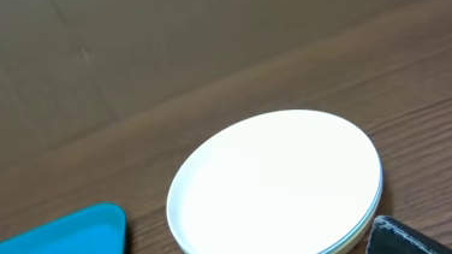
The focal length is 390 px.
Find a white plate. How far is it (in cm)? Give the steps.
Location: (274, 190)
Edges: (167, 211), (380, 177)
Apparent span = sqrt((380 - 167)**2 + (211 - 177)**2) = 216 px
True span ~ 17.6 cm
Distance from the camera = focal length * true span / apparent span = 390 * 17.6 / 216 = 31.8 cm
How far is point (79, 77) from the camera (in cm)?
62.4
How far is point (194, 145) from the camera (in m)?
0.49
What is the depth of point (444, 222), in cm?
26.8
